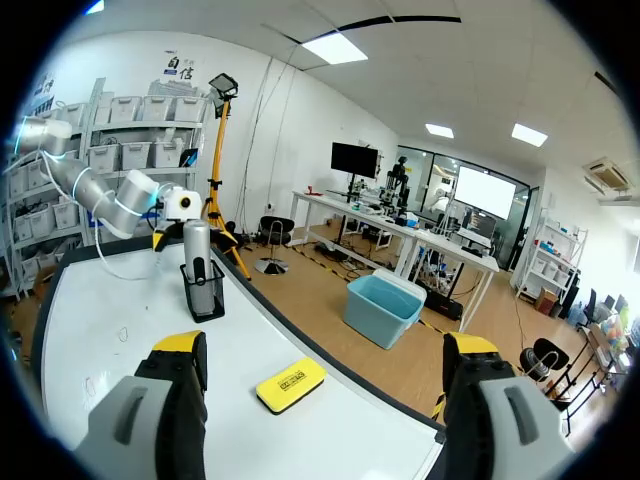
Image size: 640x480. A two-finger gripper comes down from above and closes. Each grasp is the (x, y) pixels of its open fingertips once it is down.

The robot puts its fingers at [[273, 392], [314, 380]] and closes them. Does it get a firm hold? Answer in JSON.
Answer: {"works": false, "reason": "too_narrow"}

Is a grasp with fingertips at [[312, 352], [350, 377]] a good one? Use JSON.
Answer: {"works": false, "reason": "misses"}

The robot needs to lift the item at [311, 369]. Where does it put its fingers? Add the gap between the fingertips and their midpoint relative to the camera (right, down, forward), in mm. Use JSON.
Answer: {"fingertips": [[272, 372], [318, 401]], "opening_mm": 88, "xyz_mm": [-47, 219, 269]}

